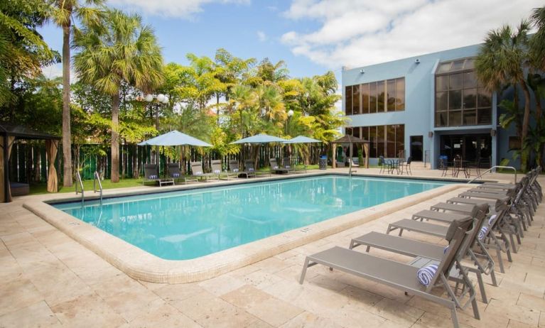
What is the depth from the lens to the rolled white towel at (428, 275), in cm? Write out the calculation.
Opposite edges: (435, 264), (422, 285)
Actual span across the line of sight ~ 20.2 cm
Apparent span = sqrt((435 - 422)**2 + (285 - 264)**2) = 25 px
Focal length ~ 320 px
Distance = focal length * actual span / apparent span = 320 * 20.2 / 25 = 258.6 cm
